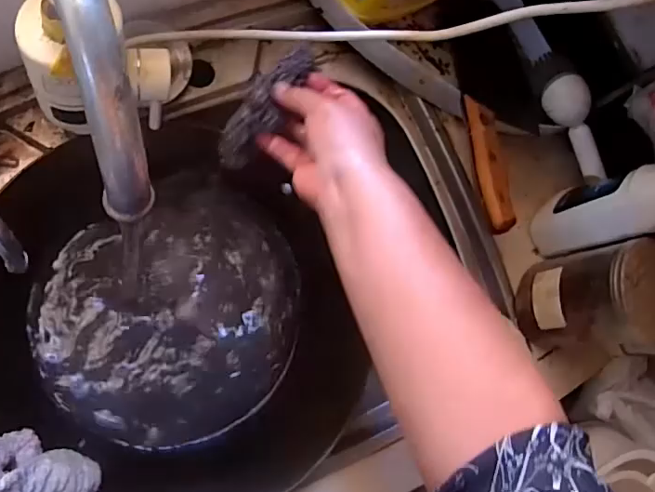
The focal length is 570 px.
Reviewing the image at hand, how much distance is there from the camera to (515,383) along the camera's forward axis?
0.311 m

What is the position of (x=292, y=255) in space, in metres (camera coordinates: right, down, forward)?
(-0.034, 0.009, 0.547)

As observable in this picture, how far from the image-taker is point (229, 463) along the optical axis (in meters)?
0.487

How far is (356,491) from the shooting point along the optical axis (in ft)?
1.532

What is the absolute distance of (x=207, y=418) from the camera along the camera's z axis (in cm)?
49.8

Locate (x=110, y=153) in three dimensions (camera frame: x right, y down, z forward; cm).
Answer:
(-7.4, -3.4, 18.9)

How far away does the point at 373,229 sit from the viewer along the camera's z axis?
0.364 meters

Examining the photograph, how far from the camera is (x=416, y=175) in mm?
584

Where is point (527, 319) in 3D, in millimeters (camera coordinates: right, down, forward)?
(205, 64, 549)

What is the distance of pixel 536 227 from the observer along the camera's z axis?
1.921ft

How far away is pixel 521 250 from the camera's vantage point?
22.83 inches

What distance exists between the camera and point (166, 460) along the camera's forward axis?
476 mm
